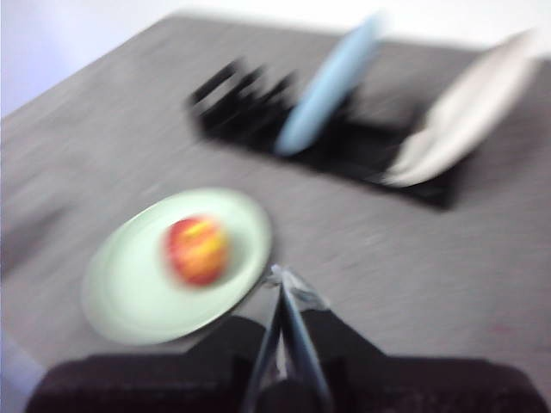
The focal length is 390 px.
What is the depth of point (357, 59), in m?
0.423
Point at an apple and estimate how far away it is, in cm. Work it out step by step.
Position in the image: (196, 249)
Opposite edges: (187, 217), (208, 284)
Apparent span = √((208 - 187)² + (284 - 217)²) = 70 px
Actual span ≈ 7.8 cm
Depth = focal length × actual span / apparent span = 390 × 7.8 / 70 = 43.5 cm
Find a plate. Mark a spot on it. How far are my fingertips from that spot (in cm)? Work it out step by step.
Where the fingertips would meet: pixel (282, 280), depth ≈ 13.4 cm
Plate: pixel (130, 285), depth ≈ 45.9 cm
Forward = object depth - fingertip depth = 45.9 - 13.4 = 32.5 cm
Right of the fingertips ≈ -17.9 cm
Down from the fingertips ≈ 6.8 cm
Total distance = √(forward² + right² + down²) = √(32.5² + (-17.9)² + 6.8²) = 37.7 cm
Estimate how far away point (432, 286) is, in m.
0.411
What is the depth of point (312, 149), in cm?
54.3
